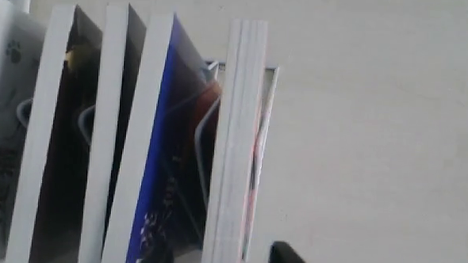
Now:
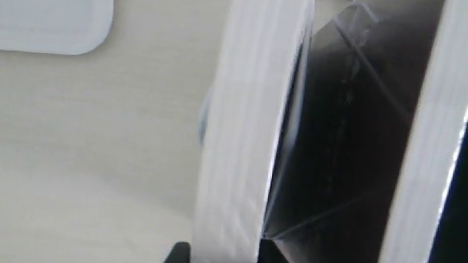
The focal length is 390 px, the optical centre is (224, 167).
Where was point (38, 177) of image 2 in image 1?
out of view
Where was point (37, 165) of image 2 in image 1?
out of view
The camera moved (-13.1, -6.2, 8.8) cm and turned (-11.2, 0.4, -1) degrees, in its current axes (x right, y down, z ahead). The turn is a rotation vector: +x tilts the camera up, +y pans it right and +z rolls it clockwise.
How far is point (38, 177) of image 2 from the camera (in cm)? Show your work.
Same point in image 1: out of view, so can't triangulate
Estimated depth: about 33.0 cm
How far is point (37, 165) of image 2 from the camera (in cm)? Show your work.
Same point in image 1: out of view, so can't triangulate
Estimated depth: about 32.8 cm
